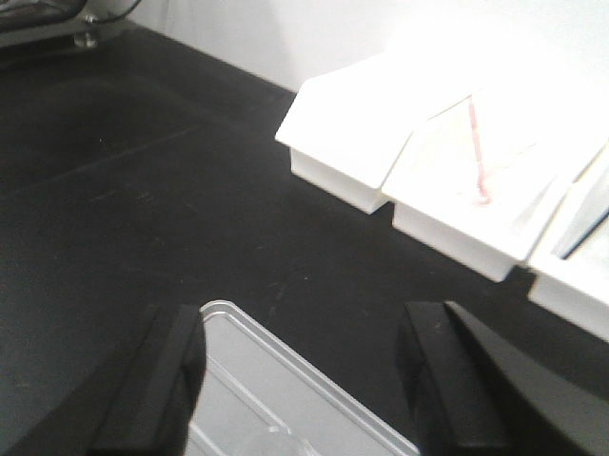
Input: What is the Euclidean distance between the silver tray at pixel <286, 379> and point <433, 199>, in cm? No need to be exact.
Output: About 23 cm, straight-line.
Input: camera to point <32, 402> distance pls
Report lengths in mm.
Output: Roughly 342 mm from the viewpoint.
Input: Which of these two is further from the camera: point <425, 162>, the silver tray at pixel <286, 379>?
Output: Point <425, 162> is the farther one.
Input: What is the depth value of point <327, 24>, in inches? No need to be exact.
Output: Around 29 in.
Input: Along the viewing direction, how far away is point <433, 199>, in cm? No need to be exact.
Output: 48 cm from the camera.
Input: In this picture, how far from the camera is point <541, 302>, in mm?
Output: Estimated at 459 mm.
